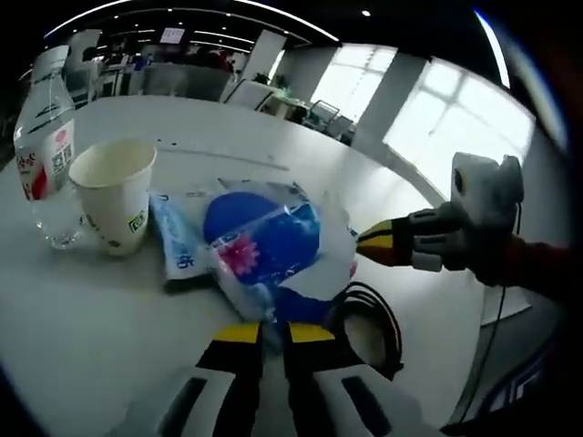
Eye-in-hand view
distance camera to the spot at pixel (250, 166) - 0.307m
camera depth of the spot at pixel (209, 141) - 0.325m
true distance the spot at pixel (185, 149) to the spot at pixel (210, 257) - 0.228m
